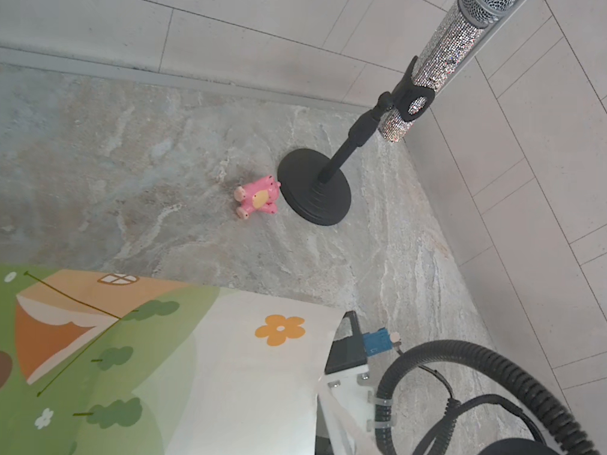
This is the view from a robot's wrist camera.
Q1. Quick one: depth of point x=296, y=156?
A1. Somewhere near 60.6 centimeters.

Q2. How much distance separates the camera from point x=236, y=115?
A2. Point x=236, y=115 sits about 60.6 centimeters away.

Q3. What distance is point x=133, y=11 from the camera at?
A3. The depth is 52.9 centimeters.

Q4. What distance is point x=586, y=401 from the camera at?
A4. Depth: 57.1 centimeters.

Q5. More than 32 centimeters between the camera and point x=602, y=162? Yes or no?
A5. Yes

